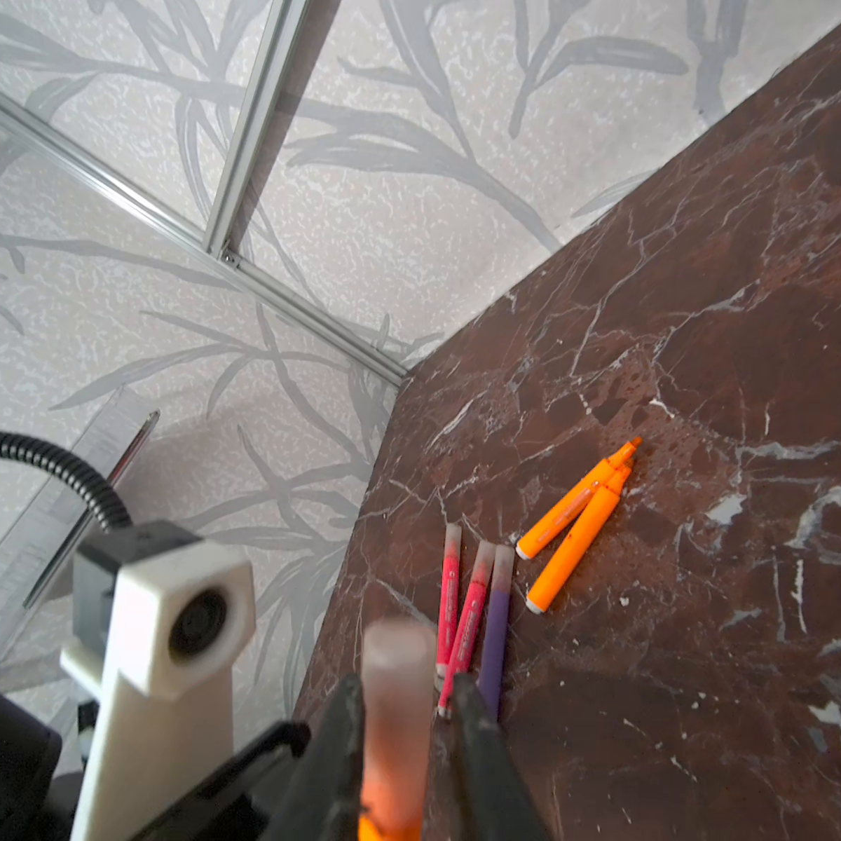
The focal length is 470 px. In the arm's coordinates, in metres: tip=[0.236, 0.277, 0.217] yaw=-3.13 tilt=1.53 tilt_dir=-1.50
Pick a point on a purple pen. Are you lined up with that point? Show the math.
Purple pen: pixel (497, 608)
Spot straight below the gripper: (393, 695)
Error right in the image ≈ -0.130 m, after correcting for the viewing angle (in raw pixels, the point is right of the landing spot)
Error up in the image ≈ 0.193 m
Image right, in the arm's axes = (cos(yaw), sin(yaw)) = (cos(-3.13), sin(-3.13)) = (-1.000, -0.012)
Image up, in the arm's axes = (-sin(yaw), cos(yaw)) = (0.012, -1.000)
Move = error right × image right + error up × image up = -0.130 × (-1.000, -0.012) + 0.193 × (0.012, -1.000) = (0.132, -0.191) m
Target = tip + move = (0.236, 0.277) + (0.132, -0.191) = (0.368, 0.086) m
Distance to move = √(0.132² + (-0.191)²) = 0.232 m
Lined up (within 0.02 m)? 0.232 ≥ 0.02, so no
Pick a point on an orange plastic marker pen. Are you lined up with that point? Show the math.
Orange plastic marker pen: pixel (605, 500)
Spot straight below the gripper: (393, 695)
Error right in the image ≈ -0.015 m, after correcting for the viewing angle (in raw pixels, the point is right of the landing spot)
Error up in the image ≈ 0.201 m
Image right, in the arm's axes = (cos(yaw), sin(yaw)) = (cos(-3.13), sin(-3.13)) = (-1.000, -0.012)
Image up, in the arm's axes = (-sin(yaw), cos(yaw)) = (0.012, -1.000)
Move = error right × image right + error up × image up = -0.015 × (-1.000, -0.012) + 0.201 × (0.012, -1.000) = (0.017, -0.201) m
Target = tip + move = (0.236, 0.277) + (0.017, -0.201) = (0.253, 0.076) m
Distance to move = √(0.017² + (-0.201)²) = 0.202 m
Lined up (within 0.02 m)? 0.202 ≥ 0.02, so no
